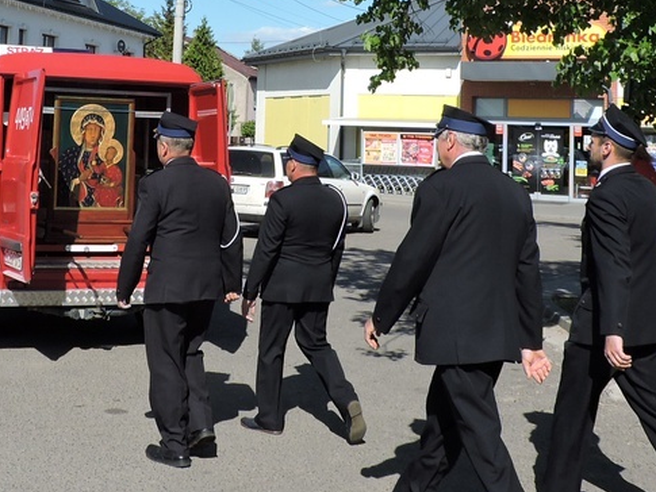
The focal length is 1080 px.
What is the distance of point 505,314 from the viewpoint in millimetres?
4483

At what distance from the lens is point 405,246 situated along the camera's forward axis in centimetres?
448

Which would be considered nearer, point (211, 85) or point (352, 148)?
point (211, 85)

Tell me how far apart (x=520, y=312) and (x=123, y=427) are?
298 centimetres

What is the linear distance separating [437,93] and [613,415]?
30394mm

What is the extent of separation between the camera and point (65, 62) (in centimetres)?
878

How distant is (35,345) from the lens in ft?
30.0

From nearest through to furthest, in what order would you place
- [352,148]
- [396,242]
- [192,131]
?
1. [192,131]
2. [396,242]
3. [352,148]

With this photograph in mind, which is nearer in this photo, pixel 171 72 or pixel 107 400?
pixel 107 400

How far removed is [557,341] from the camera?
10469 millimetres

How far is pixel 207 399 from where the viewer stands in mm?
6048

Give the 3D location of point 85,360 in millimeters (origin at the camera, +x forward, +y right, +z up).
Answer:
(8622, -1928, -910)

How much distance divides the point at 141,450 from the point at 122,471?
1.34 ft

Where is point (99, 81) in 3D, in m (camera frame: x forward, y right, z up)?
(8.88, -1.89, 1.36)

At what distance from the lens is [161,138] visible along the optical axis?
601 cm

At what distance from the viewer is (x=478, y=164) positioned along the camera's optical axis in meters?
4.49

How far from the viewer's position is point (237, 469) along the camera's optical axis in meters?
5.81

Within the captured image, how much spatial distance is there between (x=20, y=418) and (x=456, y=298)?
3445mm

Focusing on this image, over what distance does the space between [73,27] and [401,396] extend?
145ft

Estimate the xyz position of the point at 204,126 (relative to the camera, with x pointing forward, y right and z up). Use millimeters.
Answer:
(9620, -1099, 1069)

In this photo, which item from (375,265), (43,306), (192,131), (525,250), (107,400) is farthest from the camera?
(375,265)

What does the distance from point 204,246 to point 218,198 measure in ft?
0.95

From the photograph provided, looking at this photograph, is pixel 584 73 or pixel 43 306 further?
pixel 584 73
